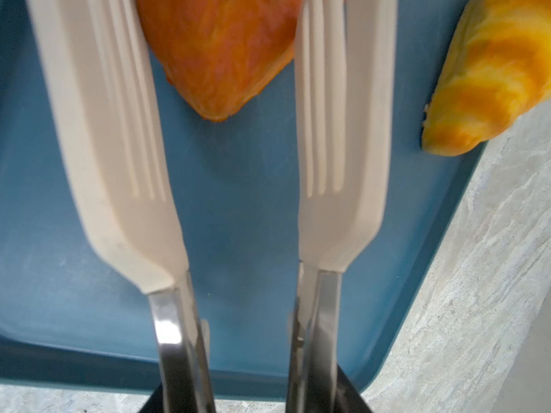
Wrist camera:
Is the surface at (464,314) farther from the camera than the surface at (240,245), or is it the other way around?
The surface at (464,314).
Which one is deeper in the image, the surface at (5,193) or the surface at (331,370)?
The surface at (5,193).
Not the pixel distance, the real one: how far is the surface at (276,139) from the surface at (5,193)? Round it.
5 in.
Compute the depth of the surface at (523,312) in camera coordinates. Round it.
13 in.
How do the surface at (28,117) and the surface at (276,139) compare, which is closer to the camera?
The surface at (28,117).
